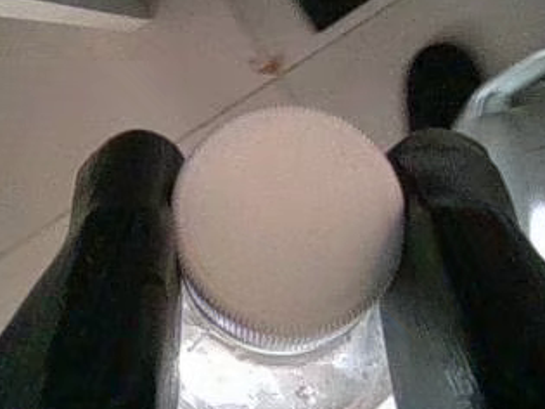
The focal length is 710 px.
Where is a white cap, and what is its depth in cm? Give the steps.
Position in the image: (288, 200)
Edge pixels: (269, 109), (312, 340)
Apparent span = √((312 - 269)² + (340 - 109)²) = 235 px
Physical span ≈ 2.8 cm
Depth = focal length × physical span / apparent span = 710 × 2.8 / 235 = 8.5 cm
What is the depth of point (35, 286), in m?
0.071
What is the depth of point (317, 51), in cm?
63.2
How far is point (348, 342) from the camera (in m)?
0.094
